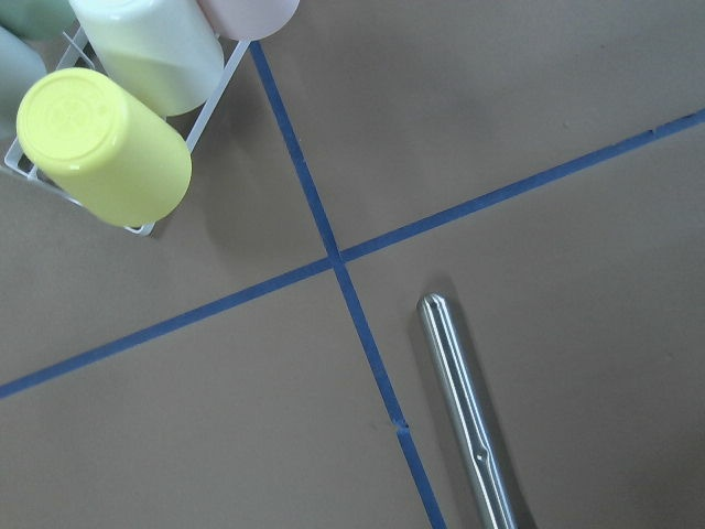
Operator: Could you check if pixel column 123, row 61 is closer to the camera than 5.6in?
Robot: No
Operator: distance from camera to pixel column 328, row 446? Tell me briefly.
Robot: It's roughly 15.3in from the lens.
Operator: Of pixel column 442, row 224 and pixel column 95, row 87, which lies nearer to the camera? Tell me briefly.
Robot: Pixel column 95, row 87, it seems.
